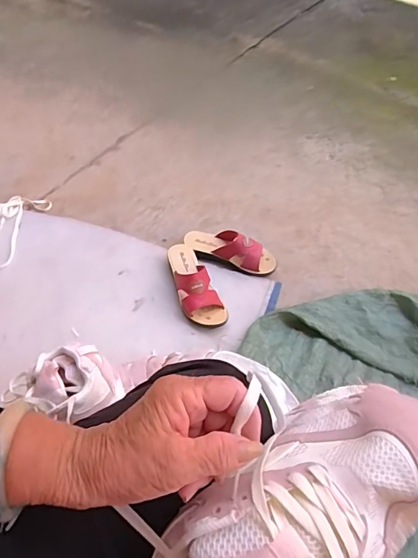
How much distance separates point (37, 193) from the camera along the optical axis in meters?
1.148

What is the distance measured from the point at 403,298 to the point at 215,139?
731mm

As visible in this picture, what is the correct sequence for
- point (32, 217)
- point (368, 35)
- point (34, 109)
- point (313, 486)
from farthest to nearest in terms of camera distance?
point (368, 35) → point (34, 109) → point (32, 217) → point (313, 486)

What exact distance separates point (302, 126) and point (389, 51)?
2.525 feet

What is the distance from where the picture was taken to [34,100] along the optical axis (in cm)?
143.1

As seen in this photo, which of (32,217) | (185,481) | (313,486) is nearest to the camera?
(185,481)

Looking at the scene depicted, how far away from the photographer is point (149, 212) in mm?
1111

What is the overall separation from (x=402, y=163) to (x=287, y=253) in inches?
23.16

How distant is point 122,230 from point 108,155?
32.2cm

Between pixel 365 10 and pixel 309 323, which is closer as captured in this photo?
pixel 309 323

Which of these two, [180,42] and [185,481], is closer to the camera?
[185,481]

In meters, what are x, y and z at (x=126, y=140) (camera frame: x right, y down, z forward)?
(-0.256, -0.429, 1.288)

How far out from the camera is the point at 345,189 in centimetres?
123.9

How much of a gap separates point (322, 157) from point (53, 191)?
82.0 centimetres

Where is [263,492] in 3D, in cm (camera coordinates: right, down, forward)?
(3.4, 13.3, 26.0)

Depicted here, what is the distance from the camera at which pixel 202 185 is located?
1187mm

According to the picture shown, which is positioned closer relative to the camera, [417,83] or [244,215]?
[244,215]

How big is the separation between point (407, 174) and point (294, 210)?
430mm

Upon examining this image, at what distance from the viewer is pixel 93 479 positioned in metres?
0.230

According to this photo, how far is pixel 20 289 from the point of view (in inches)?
37.70

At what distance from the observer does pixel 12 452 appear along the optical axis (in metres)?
0.237

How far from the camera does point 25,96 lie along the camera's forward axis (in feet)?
4.721

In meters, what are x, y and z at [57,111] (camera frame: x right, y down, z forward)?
(-0.506, -0.558, 1.387)
